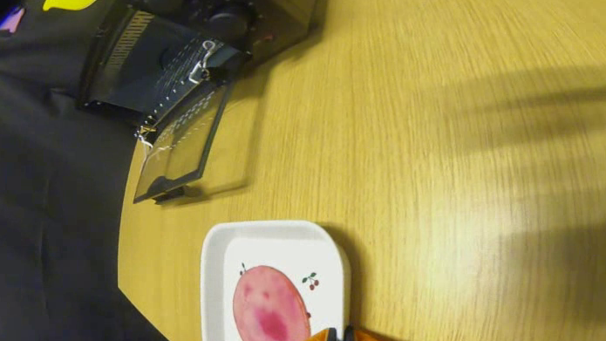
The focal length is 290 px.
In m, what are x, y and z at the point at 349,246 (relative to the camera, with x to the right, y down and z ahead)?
(0.027, 0.052, 0.163)

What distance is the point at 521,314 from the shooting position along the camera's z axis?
0.278ft

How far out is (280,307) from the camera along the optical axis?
170 millimetres

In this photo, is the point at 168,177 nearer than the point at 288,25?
No

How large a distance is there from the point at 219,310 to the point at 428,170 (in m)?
0.209

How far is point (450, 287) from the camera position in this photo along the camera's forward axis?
11.5cm

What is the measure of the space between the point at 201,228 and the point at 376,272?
21.7cm

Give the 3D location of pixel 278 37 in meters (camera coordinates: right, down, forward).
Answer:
(-0.027, -0.141, 0.237)

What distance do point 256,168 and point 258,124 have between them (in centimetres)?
4.8

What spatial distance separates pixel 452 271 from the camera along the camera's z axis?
0.382 feet

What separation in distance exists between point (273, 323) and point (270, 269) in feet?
0.146

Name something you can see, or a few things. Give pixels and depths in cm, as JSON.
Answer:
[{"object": "white square plate", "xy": [309, 249], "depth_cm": 17.3}, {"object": "toaster oven", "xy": [202, 28], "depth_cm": 19.9}]

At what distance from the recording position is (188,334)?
28.4 cm

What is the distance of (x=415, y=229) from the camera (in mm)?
137

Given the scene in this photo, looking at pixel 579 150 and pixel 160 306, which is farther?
pixel 160 306

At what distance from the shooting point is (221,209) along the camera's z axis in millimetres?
275

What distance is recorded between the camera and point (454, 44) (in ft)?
0.472

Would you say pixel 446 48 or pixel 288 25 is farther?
pixel 288 25
